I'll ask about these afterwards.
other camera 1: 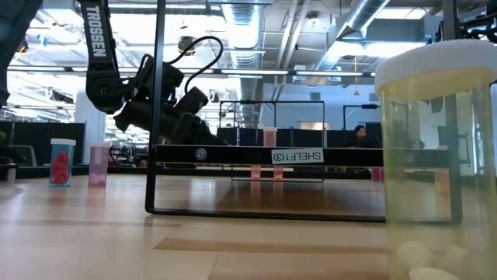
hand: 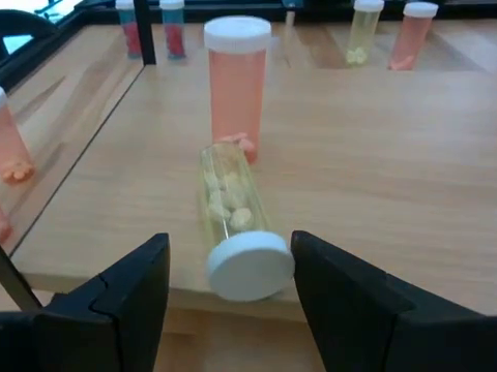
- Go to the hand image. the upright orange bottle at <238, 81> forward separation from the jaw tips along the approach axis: 4.6 cm
